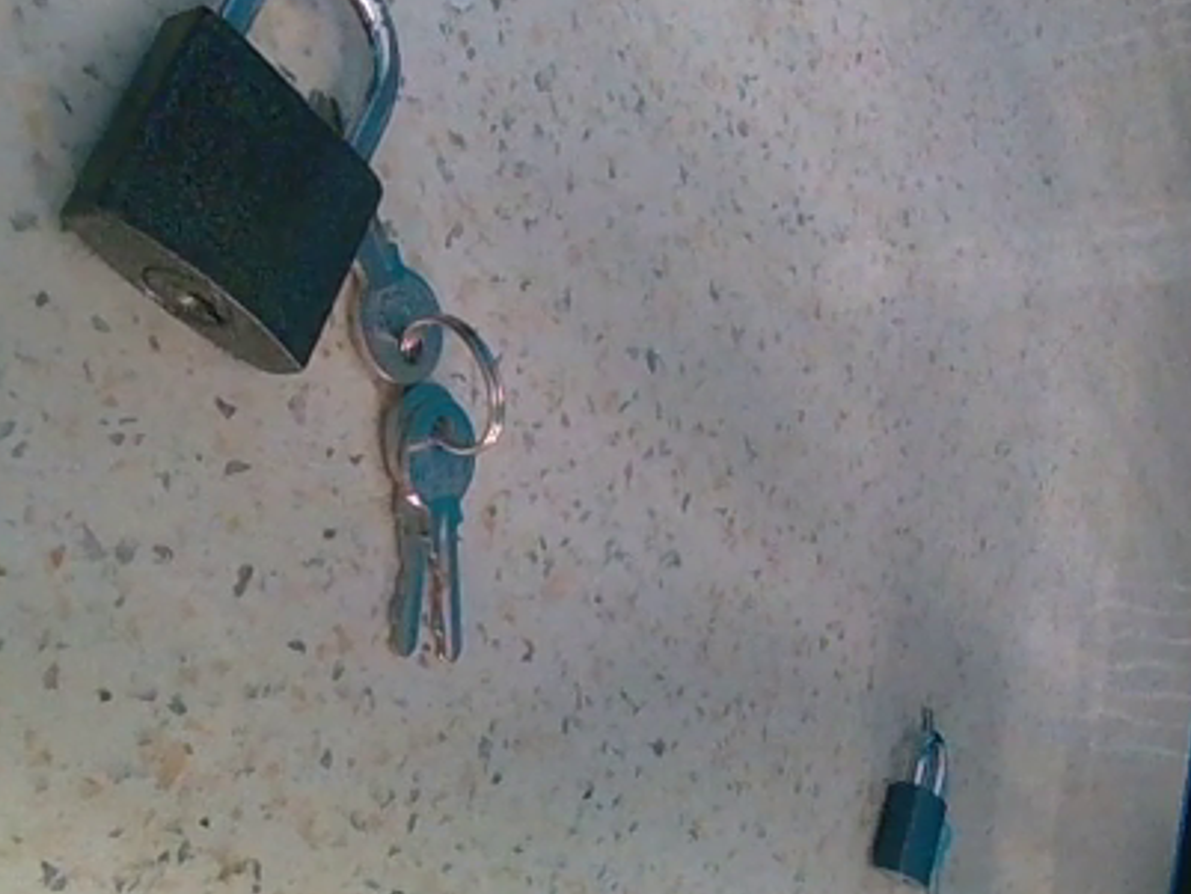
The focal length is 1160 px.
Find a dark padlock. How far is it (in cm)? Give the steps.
Pixel: (221, 191)
Opposite edges: (136, 76), (378, 197)
Span in pixels = √((378 − 136)² + (197 − 76)²) = 271 px
Actual span ≈ 3.1 cm
Distance = focal length × actual span ÷ span in pixels = 1160 × 3.1 ÷ 271 = 13.3 cm
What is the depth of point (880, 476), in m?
0.30
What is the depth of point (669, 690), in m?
0.23
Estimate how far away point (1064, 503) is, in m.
0.43
